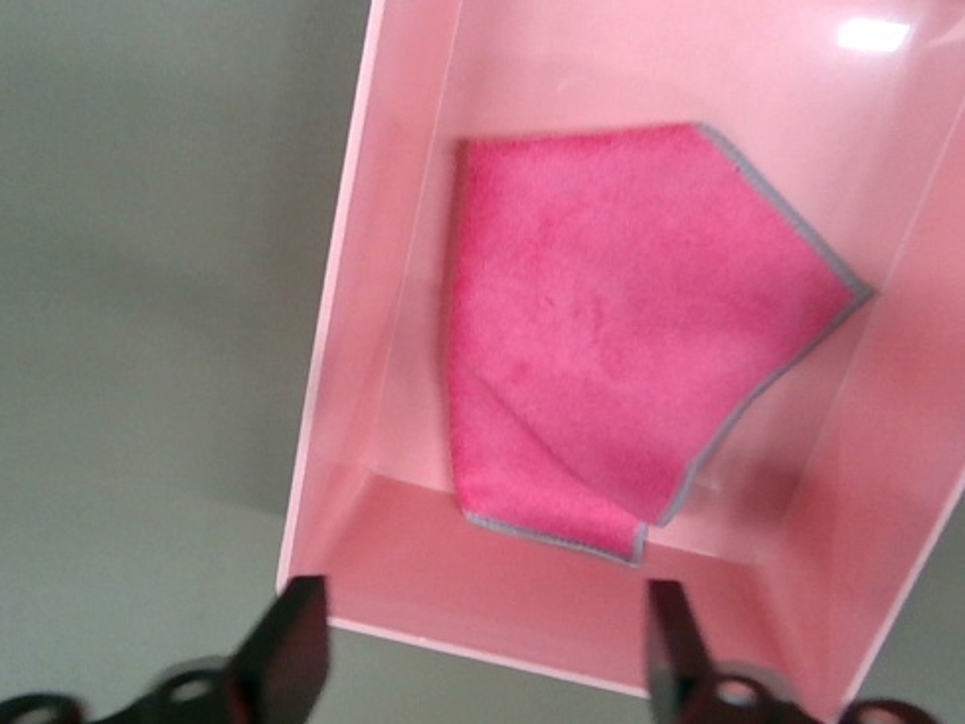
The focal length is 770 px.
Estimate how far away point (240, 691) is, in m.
0.12
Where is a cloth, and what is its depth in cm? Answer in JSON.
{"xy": [641, 283], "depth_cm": 35.4}
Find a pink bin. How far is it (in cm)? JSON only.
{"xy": [926, 40], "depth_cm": 31.8}
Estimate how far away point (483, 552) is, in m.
0.37
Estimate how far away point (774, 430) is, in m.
0.39
